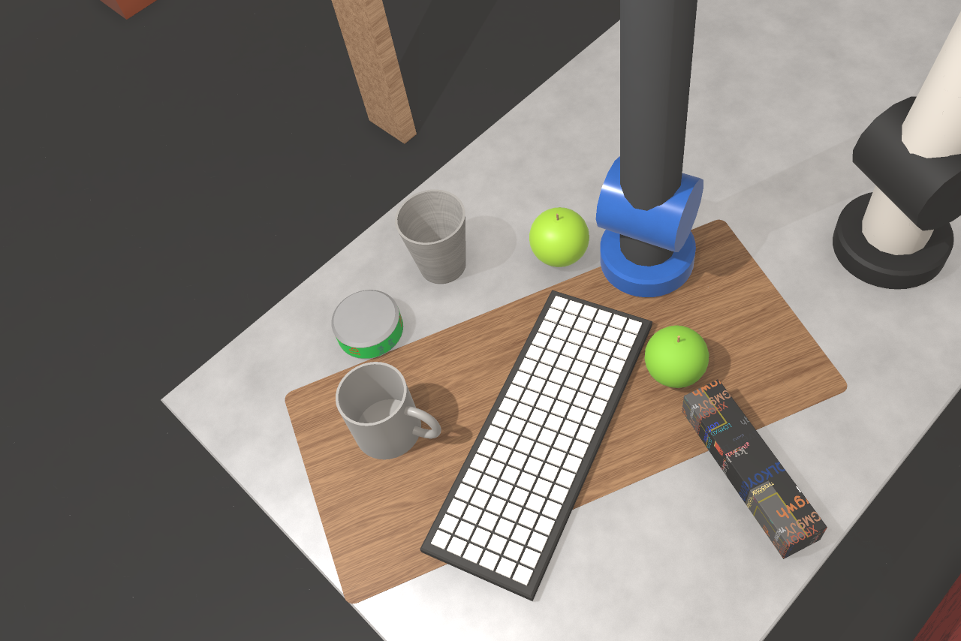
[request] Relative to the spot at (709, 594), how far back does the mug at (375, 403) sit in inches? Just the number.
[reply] 6.4
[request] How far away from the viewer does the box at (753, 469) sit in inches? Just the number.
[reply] 35.6
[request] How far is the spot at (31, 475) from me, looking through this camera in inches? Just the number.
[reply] 76.6
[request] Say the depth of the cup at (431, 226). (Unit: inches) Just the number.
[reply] 44.6
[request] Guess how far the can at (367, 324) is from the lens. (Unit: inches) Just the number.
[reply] 42.1
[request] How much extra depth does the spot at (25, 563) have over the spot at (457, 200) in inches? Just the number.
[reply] 29.7
